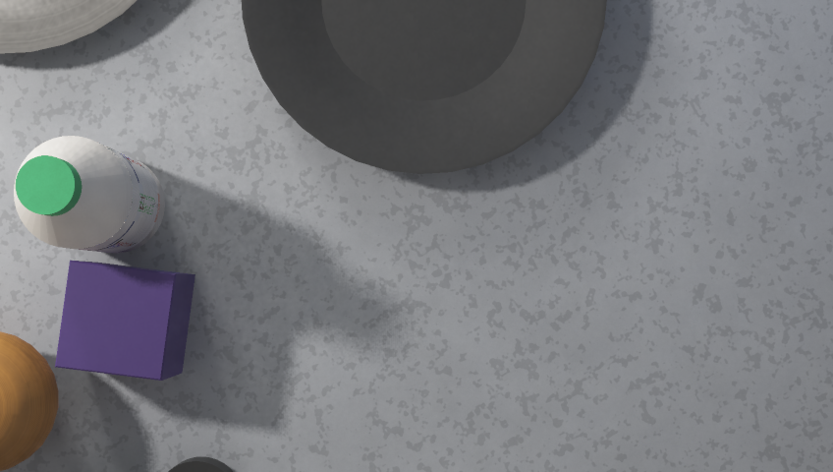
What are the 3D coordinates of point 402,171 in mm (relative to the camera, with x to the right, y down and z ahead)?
(-9, -39, 718)

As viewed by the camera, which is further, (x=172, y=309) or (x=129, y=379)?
(x=129, y=379)

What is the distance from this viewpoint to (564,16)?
73.3 cm

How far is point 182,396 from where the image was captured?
28.97 inches

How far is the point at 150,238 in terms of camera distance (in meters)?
0.74

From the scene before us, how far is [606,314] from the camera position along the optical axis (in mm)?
738

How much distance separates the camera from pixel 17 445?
674 mm

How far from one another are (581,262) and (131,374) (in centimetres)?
28.0

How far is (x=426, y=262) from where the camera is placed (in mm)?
740

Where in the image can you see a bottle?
[87, 197]

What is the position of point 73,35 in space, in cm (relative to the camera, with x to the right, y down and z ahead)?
(-20.9, -12.2, 72.2)

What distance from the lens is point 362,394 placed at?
2.415 ft

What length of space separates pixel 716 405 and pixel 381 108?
0.28 meters

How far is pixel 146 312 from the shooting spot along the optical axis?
67.7cm

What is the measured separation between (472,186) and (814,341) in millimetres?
234

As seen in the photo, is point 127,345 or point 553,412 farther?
point 553,412
